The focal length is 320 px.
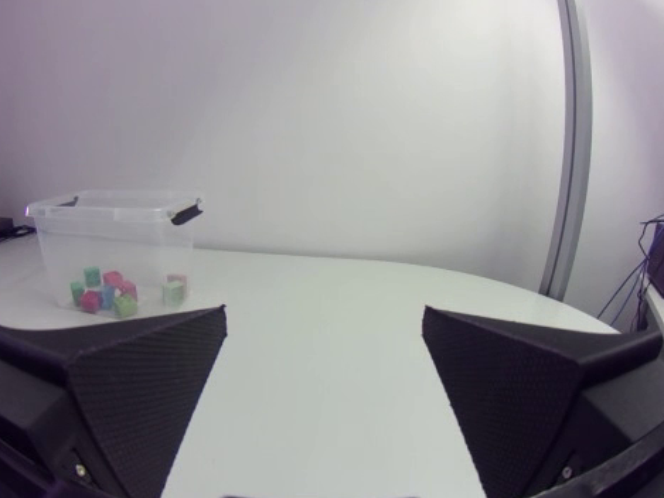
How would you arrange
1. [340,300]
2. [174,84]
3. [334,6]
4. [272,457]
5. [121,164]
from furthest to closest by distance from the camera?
[121,164]
[174,84]
[334,6]
[340,300]
[272,457]

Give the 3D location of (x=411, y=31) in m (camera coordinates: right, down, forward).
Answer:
(0.202, -0.543, 0.658)

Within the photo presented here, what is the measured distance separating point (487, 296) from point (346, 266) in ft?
1.074

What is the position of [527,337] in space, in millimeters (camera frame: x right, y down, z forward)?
(40, 19, 56)

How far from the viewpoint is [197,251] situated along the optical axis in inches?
30.13

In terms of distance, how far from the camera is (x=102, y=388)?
0.044 meters

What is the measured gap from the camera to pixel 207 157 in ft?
2.426

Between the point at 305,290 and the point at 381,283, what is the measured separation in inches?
6.46

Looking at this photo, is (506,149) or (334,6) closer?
(334,6)

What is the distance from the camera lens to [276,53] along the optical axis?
668 mm

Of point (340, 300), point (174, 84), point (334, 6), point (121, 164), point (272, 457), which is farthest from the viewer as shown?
point (121, 164)

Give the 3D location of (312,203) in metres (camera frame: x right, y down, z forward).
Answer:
(-0.049, -0.113, 0.784)

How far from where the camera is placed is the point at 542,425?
0.148 ft

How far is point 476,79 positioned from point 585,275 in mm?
715

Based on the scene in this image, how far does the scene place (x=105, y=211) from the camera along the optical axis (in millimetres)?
339

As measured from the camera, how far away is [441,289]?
2.110 feet

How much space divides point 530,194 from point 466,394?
0.915 metres

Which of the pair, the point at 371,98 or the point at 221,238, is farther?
the point at 221,238

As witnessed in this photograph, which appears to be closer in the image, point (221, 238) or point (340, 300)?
point (340, 300)

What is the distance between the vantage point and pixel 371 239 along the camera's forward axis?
32.13 inches

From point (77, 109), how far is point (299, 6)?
71.2cm

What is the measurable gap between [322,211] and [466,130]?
1.410 ft

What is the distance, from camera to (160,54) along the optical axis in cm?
64.7
